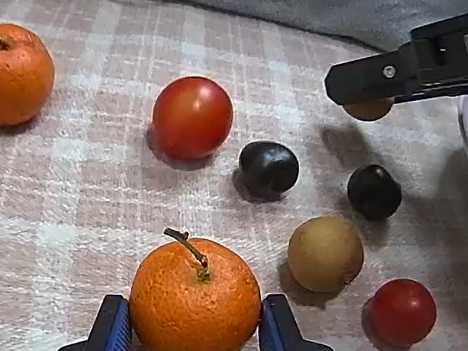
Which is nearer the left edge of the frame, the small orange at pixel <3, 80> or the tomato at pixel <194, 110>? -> the small orange
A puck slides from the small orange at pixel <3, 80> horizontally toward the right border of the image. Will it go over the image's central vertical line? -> yes
